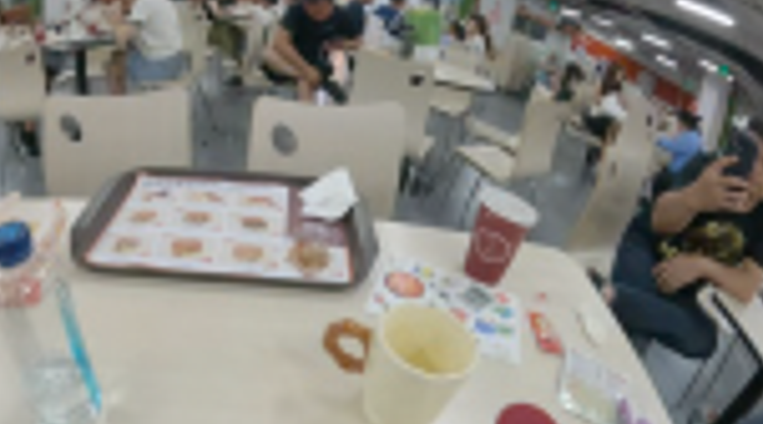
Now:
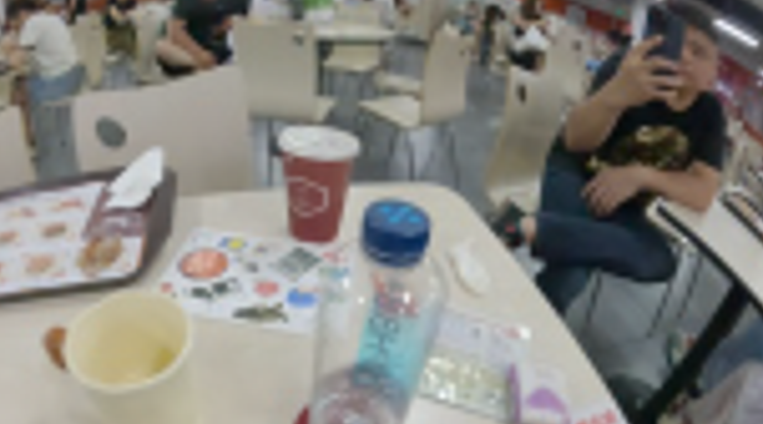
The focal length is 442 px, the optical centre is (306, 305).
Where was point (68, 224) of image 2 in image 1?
[266, 220]
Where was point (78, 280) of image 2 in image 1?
[296, 276]
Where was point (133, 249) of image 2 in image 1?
[341, 259]
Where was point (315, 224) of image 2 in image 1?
[491, 269]
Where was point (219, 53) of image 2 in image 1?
[324, 70]
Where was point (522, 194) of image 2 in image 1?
[598, 261]
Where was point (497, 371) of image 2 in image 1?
[612, 402]
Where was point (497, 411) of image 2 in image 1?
out of view
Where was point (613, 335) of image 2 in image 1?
hidden
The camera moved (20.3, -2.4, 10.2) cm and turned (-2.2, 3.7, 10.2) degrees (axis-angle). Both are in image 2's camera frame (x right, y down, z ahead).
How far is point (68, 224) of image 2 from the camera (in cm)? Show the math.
Same point in image 1: (266, 220)
Lens distortion: too large to triangulate
Estimated depth ≈ 54.1 cm
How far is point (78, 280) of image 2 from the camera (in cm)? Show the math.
Same point in image 1: (296, 276)
Lens distortion: too large to triangulate
Estimated depth ≈ 46.1 cm
